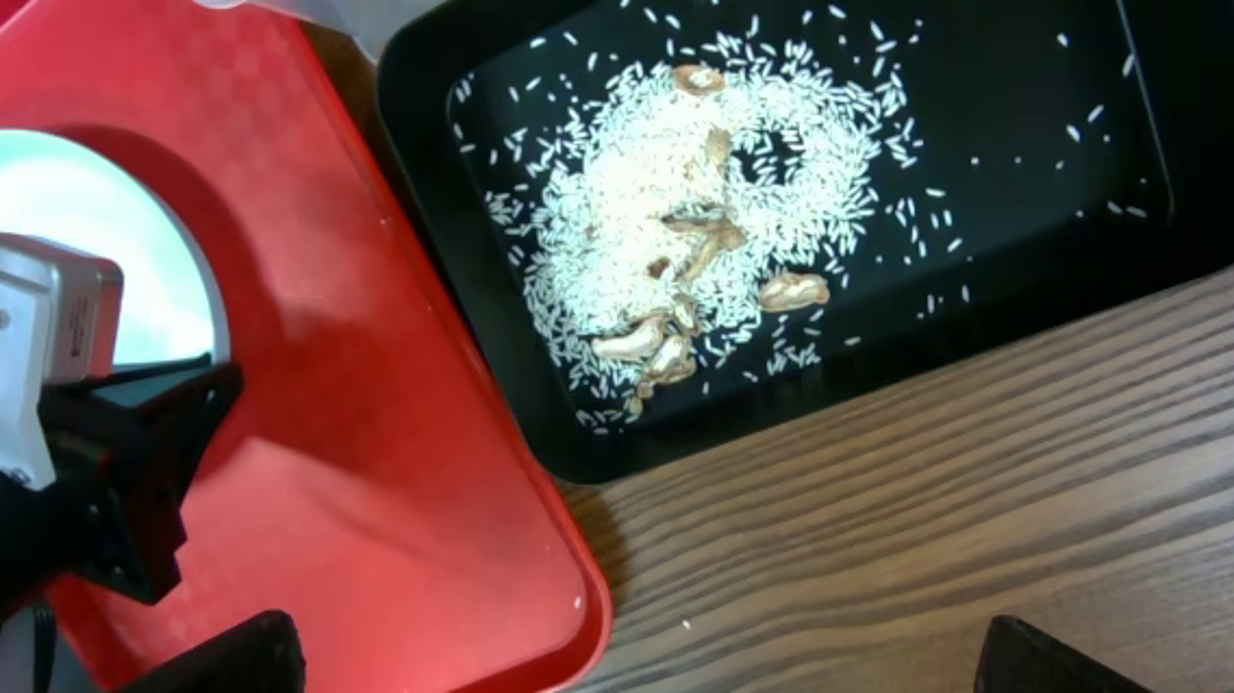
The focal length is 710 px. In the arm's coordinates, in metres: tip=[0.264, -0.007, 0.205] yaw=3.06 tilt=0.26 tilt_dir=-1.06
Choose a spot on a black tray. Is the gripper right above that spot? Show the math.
Black tray: pixel (1167, 196)
Going straight down, the gripper lands at: (715, 367)
Offset right in the image ≈ 0.165 m
Offset up in the image ≈ 0.070 m
Image right, in the arm's axes = (cos(yaw), sin(yaw)) = (cos(3.06), sin(3.06)) = (-0.997, 0.082)
Image up, in the arm's axes = (-sin(yaw), cos(yaw)) = (-0.082, -0.997)
Move = offset right · image right + offset up · image up = 0.165 · (-0.997, 0.082) + 0.070 · (-0.082, -0.997) = (-0.170, -0.056) m
Target = tip + move = (0.264, -0.007) + (-0.170, -0.056) = (0.094, -0.063) m
Distance to move = √((-0.170)² + (-0.056)²) = 0.179 m
Lined up (within 0.02 m)? 0.179 ≥ 0.02, so no
